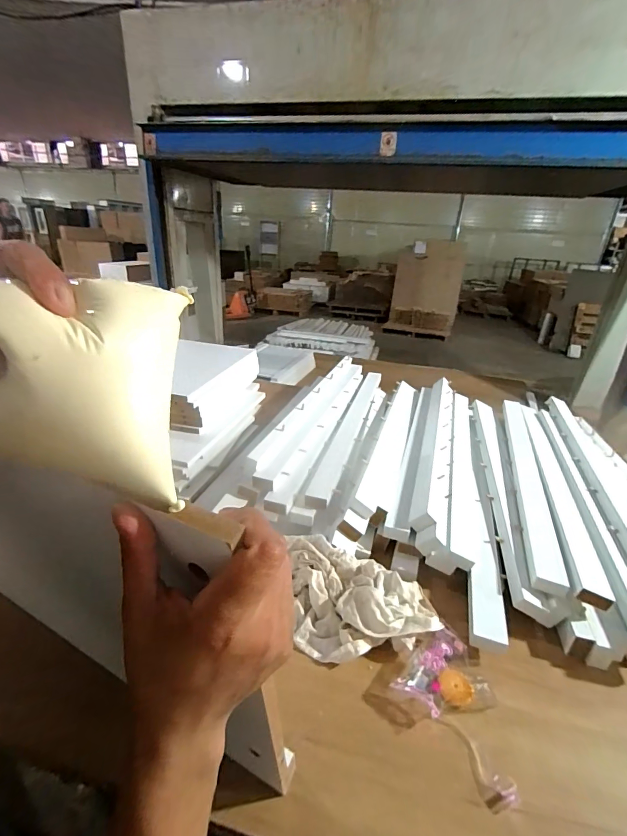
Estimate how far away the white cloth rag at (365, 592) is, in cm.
61.3
